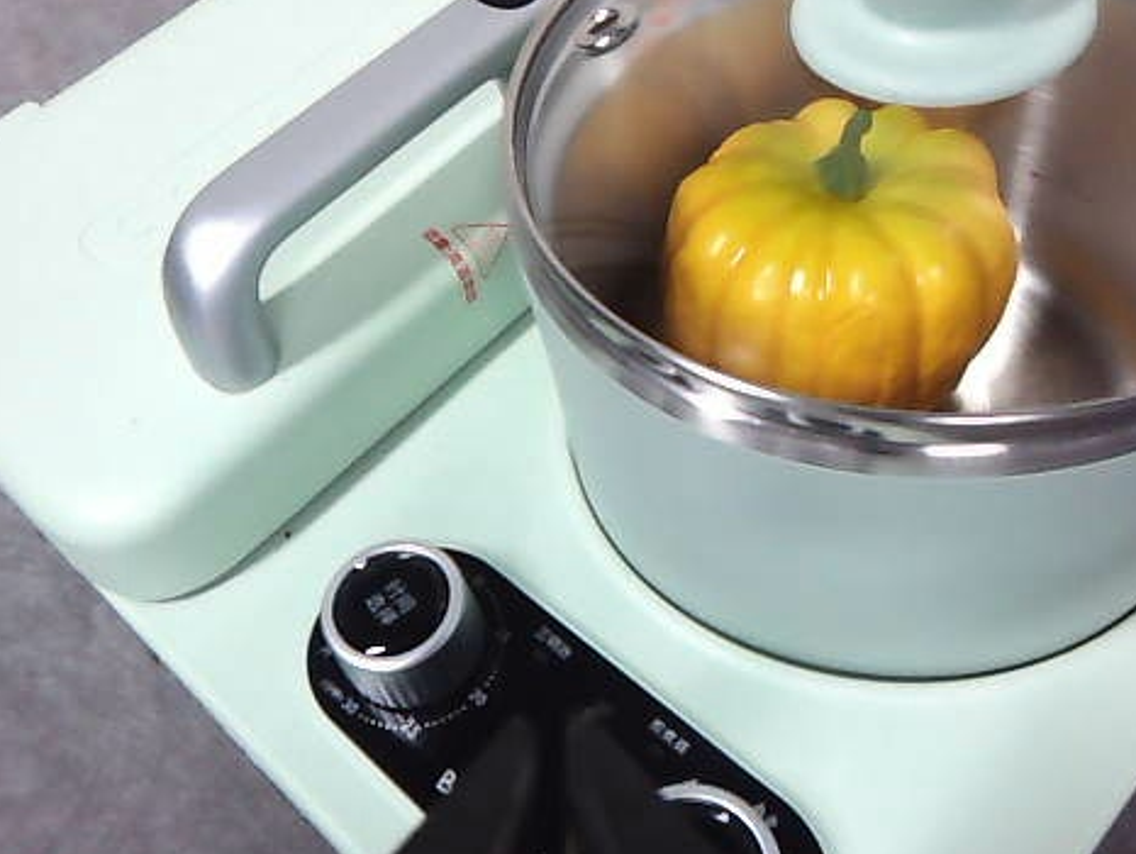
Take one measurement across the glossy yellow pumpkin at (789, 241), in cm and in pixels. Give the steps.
True size ≈ 7.9 cm
Edge pixels: (668, 224), (1015, 274)
Size in pixels = √((1015 - 668)² + (274 - 224)²) = 351 px
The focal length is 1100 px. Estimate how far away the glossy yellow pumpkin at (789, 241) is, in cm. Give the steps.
Depth = focal length · true size / size in pixels = 1100 · 7.9 / 351 = 24.8 cm
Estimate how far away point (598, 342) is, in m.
0.191
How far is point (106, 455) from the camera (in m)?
0.263
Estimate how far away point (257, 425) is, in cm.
26.4
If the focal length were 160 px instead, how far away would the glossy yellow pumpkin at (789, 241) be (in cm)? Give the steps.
Depth = focal length · true size / size in pixels = 160 · 7.9 / 351 = 3.6 cm
